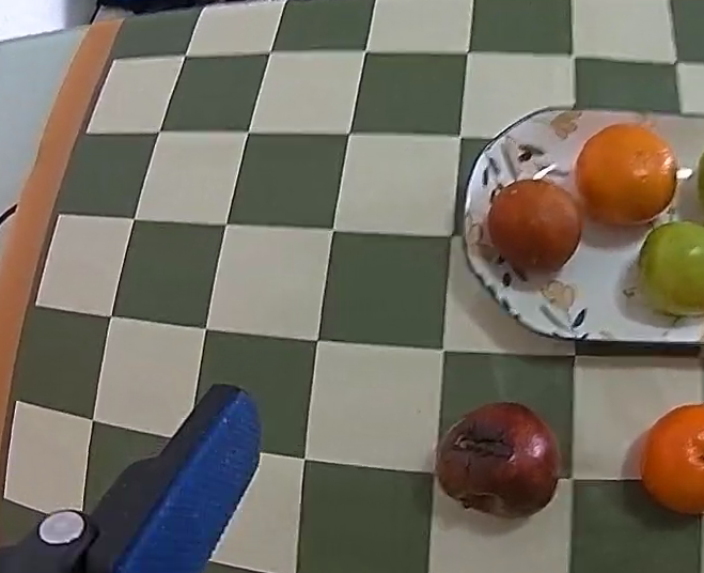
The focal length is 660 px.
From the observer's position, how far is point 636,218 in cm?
36.1

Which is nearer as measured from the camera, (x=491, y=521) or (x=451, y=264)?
(x=491, y=521)

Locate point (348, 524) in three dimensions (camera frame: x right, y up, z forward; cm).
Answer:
(-0.7, -14.2, 37.8)

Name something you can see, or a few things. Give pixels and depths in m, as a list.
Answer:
- dark red fruit (534, 223): 0.349 m

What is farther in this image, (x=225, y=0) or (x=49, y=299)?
(x=225, y=0)

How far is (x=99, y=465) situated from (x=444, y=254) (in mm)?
281

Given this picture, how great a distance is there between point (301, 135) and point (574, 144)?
7.71 inches

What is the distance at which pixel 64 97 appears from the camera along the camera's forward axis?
0.541 m

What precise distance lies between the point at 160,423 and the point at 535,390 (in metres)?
0.245

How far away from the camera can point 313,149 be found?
0.466m

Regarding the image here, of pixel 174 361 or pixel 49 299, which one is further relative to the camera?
pixel 49 299

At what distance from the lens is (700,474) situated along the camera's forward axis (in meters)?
0.298

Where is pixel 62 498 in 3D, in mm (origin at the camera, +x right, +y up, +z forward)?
(-213, -153, 422)

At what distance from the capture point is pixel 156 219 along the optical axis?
0.475 m

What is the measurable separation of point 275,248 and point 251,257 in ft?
0.058

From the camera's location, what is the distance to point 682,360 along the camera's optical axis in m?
0.362

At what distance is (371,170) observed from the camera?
0.450 meters

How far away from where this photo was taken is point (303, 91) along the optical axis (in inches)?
19.06
